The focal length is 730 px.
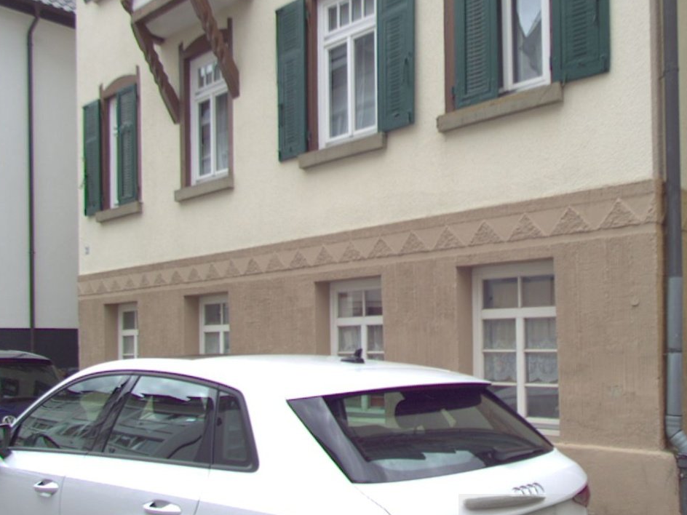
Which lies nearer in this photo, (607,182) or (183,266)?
(607,182)

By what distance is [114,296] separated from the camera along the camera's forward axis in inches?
417

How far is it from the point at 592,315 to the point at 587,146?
49.1 inches

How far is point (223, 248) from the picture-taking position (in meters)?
8.78

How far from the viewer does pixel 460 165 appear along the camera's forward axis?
20.8 ft

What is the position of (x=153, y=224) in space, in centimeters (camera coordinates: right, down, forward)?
(-253, -42, 999)

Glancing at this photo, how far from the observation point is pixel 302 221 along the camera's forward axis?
7780mm

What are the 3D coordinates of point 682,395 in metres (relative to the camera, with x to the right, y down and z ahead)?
(2.37, 0.93, 4.88)

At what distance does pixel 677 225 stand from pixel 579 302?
885 millimetres

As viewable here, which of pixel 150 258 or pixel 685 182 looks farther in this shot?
pixel 150 258

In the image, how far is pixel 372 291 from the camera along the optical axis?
7697 millimetres

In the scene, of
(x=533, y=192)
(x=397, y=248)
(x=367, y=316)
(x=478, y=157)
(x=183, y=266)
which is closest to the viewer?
(x=533, y=192)

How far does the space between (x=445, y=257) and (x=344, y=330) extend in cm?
177

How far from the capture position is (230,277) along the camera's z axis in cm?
863

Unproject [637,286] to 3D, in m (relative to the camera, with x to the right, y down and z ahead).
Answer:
(2.13, 0.20, 5.15)

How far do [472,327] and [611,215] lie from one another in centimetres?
165

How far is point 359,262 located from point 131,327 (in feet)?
17.5

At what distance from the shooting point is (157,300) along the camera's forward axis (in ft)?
32.1

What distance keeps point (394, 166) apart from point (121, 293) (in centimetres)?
517

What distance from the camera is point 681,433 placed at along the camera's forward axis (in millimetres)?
4838

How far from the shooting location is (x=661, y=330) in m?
4.98

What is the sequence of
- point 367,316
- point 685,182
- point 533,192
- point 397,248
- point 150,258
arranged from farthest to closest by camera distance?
1. point 150,258
2. point 367,316
3. point 397,248
4. point 533,192
5. point 685,182

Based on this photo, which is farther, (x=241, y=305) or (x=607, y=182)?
(x=241, y=305)
